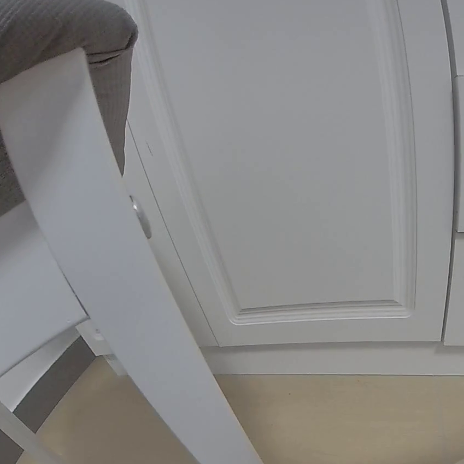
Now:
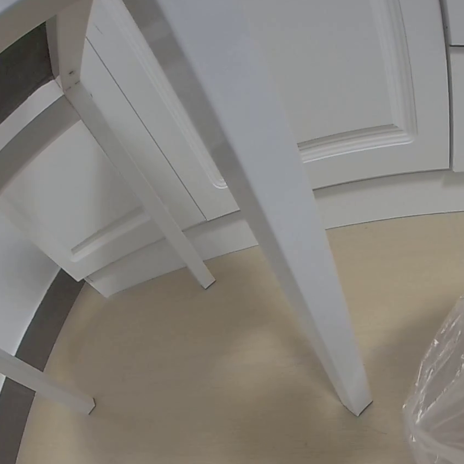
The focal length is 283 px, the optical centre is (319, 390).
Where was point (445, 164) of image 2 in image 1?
[437, 337]
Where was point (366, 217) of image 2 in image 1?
[361, 371]
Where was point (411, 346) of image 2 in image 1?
out of view
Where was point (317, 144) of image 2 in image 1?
[324, 306]
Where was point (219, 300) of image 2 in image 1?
hidden
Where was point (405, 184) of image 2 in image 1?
[399, 350]
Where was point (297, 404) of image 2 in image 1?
out of view
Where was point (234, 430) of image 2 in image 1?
out of view
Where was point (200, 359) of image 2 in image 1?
out of view
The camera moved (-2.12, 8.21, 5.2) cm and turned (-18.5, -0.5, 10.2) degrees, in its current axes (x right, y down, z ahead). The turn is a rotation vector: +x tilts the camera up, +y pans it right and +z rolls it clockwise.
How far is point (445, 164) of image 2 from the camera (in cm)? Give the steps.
Same point in image 1: (437, 337)
Lens distortion: too large to triangulate
Depth by eye ≈ 32.3 cm
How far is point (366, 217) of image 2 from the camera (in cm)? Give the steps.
Same point in image 1: (361, 371)
Lens distortion: too large to triangulate
Depth by eye ≈ 43.6 cm
